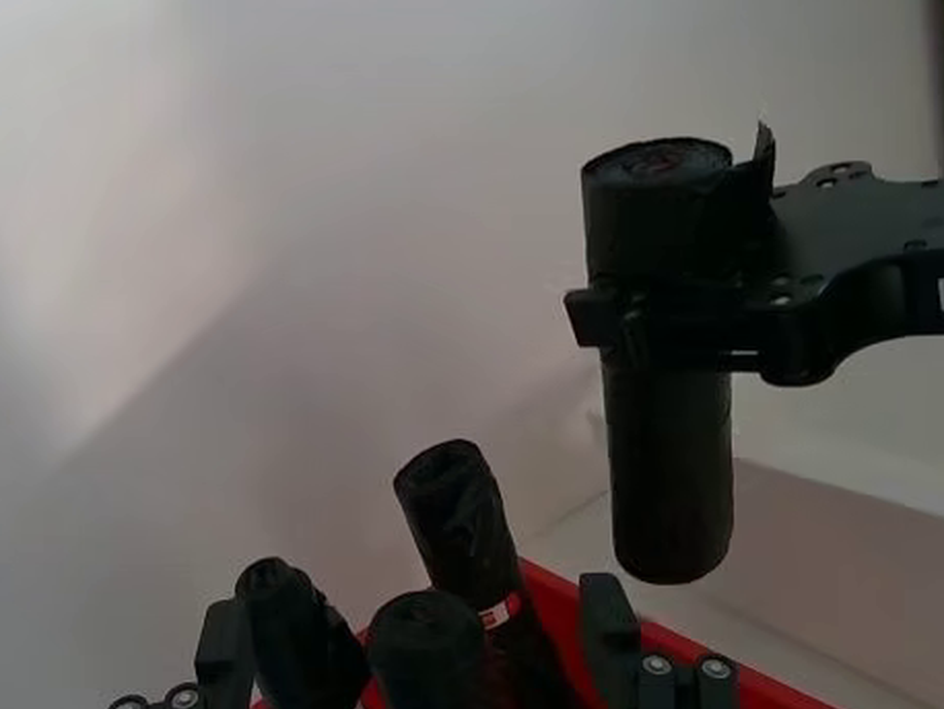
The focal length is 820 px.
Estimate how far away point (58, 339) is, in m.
0.432
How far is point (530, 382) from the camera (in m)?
0.573
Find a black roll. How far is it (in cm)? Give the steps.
Location: (433, 658)
Opposite edges: (386, 704), (500, 675)
Span in pixels = sqrt((500 - 386)^2 + (704 - 675)^2) = 118 px
Actual span ≈ 3.8 cm
Depth = focal length * actual span / span in pixels = 820 * 3.8 / 118 = 26.4 cm
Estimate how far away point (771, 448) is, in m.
0.577
